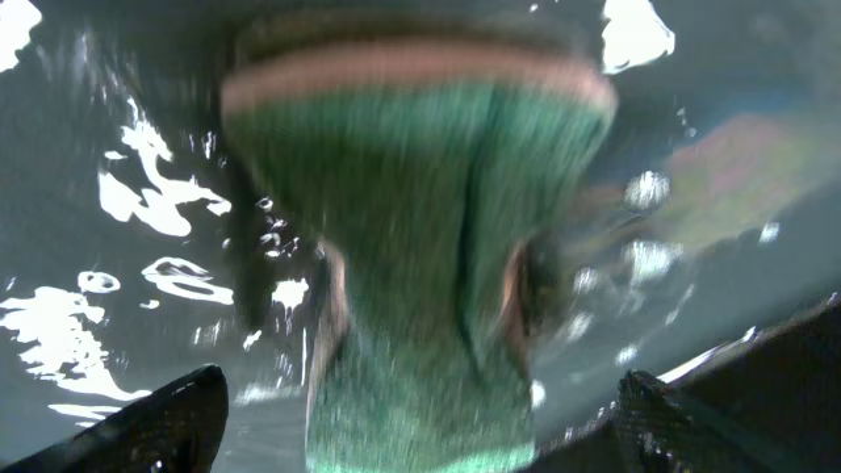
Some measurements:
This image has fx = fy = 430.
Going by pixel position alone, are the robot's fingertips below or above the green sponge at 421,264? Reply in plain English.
In the picture, the robot's fingertips are below the green sponge at 421,264.

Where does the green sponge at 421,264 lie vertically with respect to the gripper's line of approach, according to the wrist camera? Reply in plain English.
About 3.3 cm up.

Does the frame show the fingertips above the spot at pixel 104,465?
Yes.

